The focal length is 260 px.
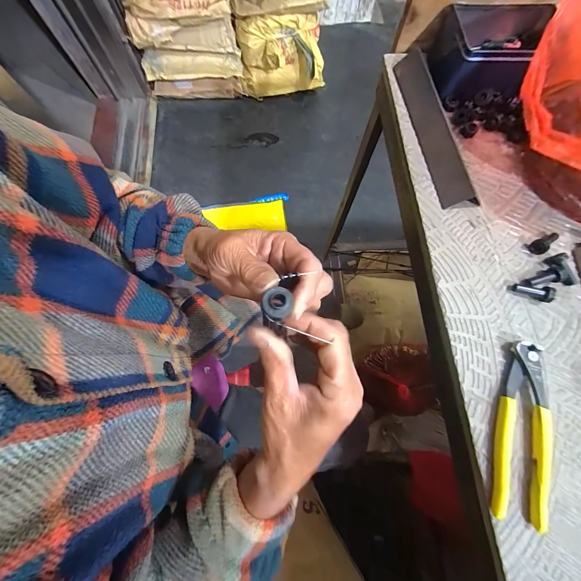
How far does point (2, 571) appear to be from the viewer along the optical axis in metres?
0.122

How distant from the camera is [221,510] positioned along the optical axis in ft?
0.630

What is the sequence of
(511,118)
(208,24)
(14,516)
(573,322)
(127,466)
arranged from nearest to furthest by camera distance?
(14,516) < (127,466) < (573,322) < (511,118) < (208,24)

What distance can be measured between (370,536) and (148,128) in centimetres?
215.0

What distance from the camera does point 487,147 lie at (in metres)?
0.355

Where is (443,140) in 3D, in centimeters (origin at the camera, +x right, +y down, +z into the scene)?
(19.4, -19.0, 33.1)

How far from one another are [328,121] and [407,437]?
5.188ft

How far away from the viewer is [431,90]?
351mm

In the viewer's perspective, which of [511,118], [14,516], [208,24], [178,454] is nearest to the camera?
[14,516]

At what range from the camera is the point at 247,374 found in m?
0.627

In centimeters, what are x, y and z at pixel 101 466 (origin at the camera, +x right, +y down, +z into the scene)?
(-13.3, 12.4, 18.4)

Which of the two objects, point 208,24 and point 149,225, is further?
point 208,24

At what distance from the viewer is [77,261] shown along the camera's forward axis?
197 mm

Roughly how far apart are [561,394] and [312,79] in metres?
1.582

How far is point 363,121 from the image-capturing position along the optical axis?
139.7 centimetres

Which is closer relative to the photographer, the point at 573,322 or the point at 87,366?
the point at 87,366

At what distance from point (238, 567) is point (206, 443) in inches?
6.84

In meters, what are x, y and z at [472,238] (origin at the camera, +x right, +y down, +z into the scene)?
(0.222, -0.063, 0.318)

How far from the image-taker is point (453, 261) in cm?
30.9

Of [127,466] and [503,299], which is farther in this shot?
[503,299]

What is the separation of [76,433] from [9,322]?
0.246 feet

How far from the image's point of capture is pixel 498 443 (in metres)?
0.257

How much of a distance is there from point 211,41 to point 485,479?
1719 mm
